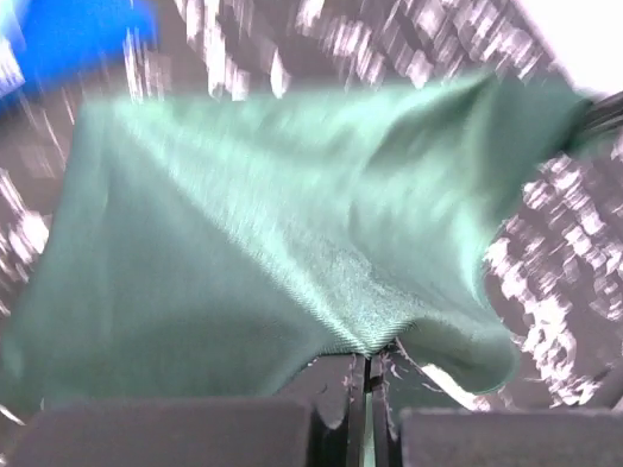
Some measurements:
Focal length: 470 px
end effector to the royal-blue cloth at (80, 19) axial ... 0.280 m
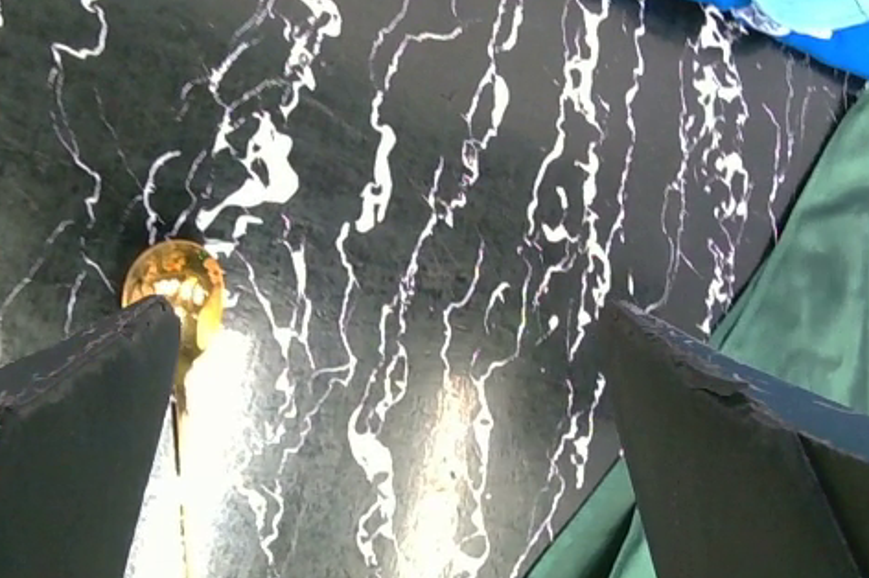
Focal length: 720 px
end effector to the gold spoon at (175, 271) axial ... 0.077 m
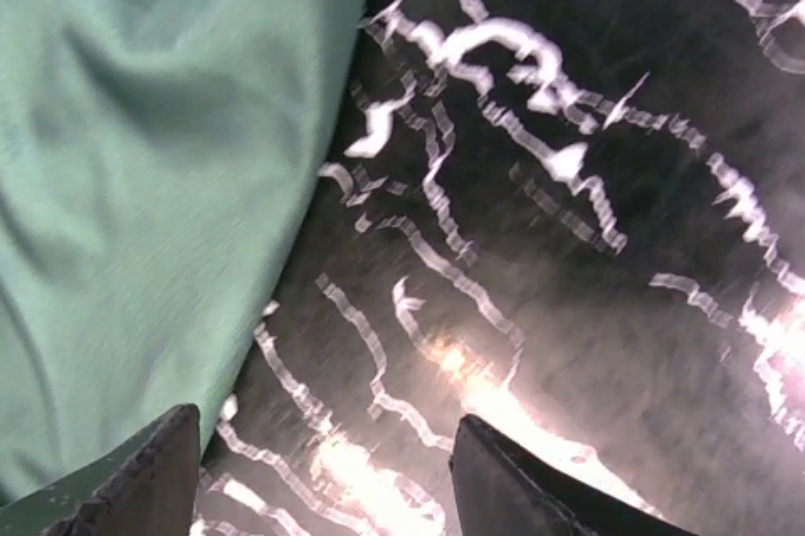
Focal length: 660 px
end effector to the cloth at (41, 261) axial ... 0.107 m
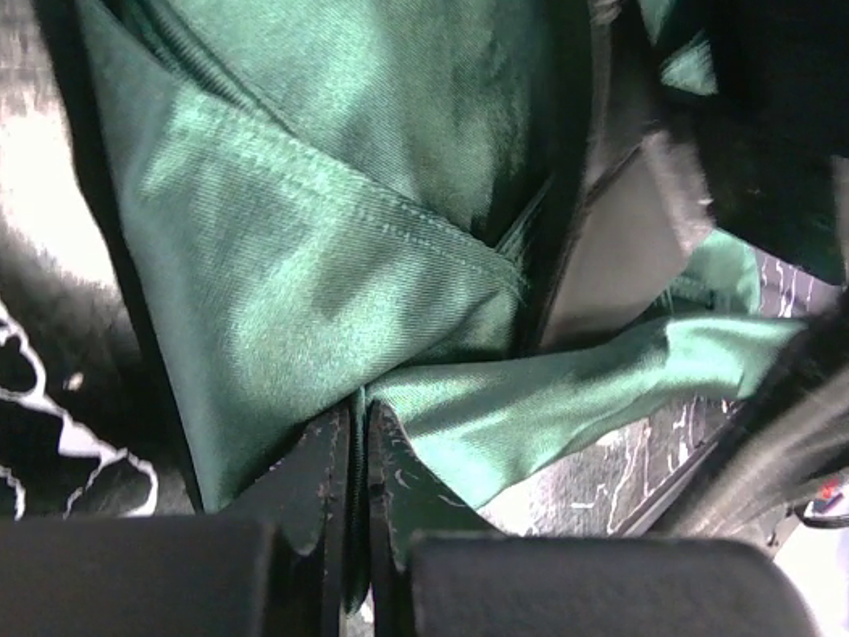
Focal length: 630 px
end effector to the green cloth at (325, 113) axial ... 0.037 m
